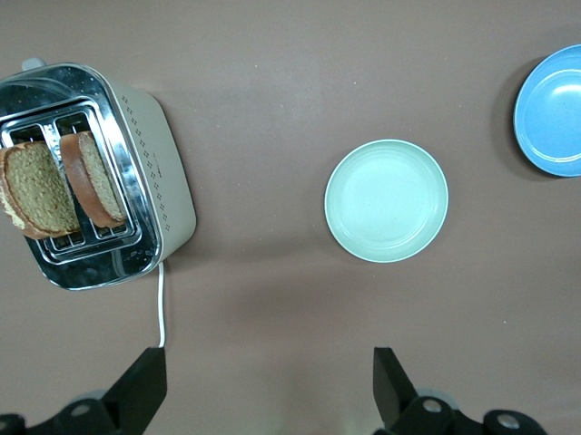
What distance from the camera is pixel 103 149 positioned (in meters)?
0.384

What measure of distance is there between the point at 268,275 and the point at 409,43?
43.8 cm

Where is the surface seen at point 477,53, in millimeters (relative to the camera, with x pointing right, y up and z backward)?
(288, 263, -546)

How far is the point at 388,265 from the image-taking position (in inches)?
23.83

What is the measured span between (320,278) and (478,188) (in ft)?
0.999

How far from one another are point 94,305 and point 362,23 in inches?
25.33

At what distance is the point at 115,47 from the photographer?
536 millimetres

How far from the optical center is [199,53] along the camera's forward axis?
0.540 m

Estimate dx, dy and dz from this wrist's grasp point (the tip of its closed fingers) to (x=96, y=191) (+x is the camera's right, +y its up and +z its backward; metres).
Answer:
(-0.190, 0.093, -0.192)

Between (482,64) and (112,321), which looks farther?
(112,321)

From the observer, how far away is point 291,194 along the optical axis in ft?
1.906

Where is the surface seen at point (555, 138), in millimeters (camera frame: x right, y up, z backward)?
(420, 134, -560)

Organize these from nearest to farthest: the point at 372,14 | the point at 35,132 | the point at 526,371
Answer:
the point at 35,132 → the point at 372,14 → the point at 526,371

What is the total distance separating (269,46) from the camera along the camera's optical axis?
54.0cm

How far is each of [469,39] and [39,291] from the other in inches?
32.36

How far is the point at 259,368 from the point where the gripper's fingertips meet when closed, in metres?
0.516

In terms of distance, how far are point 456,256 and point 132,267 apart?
0.507m

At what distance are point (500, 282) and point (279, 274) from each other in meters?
0.389

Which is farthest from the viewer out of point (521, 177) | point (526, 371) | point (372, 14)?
point (526, 371)

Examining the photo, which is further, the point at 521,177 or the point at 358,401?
the point at 358,401

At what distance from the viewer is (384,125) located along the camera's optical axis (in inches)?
22.19

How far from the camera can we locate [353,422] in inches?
25.91

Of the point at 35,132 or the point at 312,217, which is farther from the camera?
the point at 312,217

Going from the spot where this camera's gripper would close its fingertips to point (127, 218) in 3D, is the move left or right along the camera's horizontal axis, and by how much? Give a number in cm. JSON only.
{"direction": "left", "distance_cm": 17.9}

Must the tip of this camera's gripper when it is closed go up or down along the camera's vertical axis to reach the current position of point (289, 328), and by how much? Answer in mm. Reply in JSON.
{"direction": "down", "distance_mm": 128}

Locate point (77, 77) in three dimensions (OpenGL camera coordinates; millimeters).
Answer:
(-230, 153, -371)

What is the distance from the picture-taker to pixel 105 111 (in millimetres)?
380
